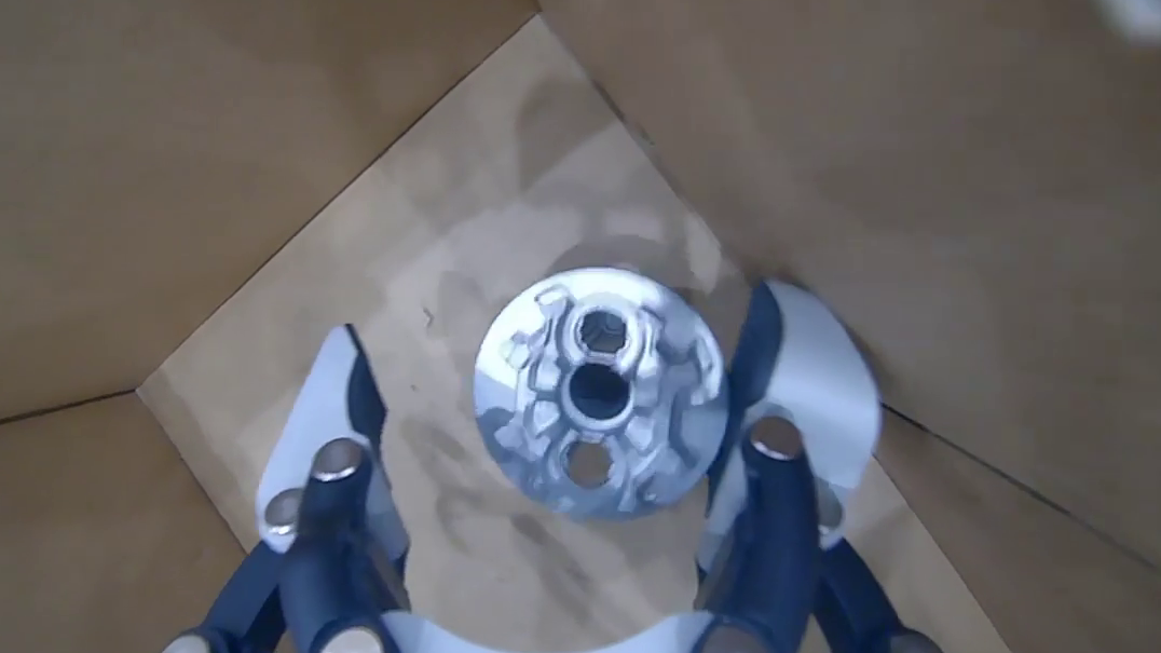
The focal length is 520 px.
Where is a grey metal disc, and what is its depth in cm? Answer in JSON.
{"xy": [599, 384], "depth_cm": 12.2}
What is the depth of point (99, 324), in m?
0.156
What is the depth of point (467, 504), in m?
0.188
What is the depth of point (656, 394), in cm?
11.9
